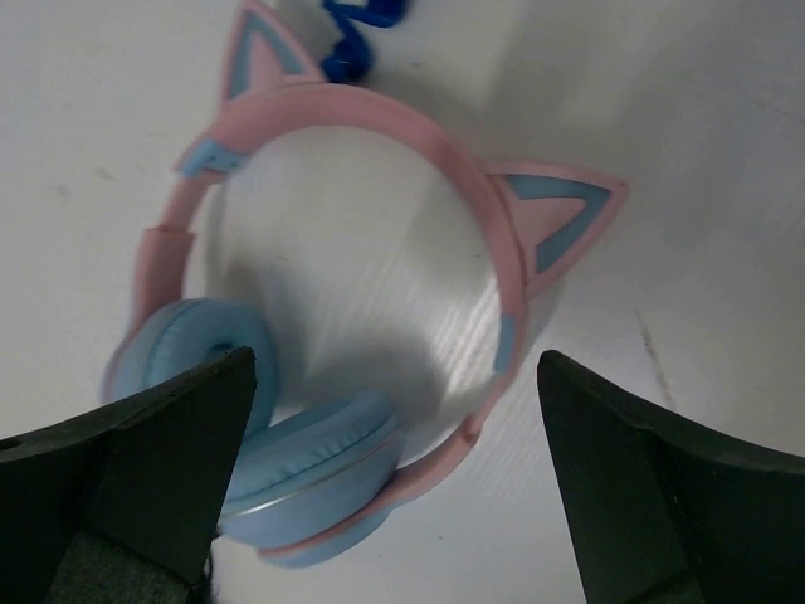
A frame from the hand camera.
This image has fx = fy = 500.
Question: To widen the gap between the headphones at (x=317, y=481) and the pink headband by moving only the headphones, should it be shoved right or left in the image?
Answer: Left.

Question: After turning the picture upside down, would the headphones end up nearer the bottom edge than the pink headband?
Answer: No.

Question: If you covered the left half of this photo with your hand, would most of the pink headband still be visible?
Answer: Yes.

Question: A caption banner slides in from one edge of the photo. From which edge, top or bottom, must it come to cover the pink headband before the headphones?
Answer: Top.

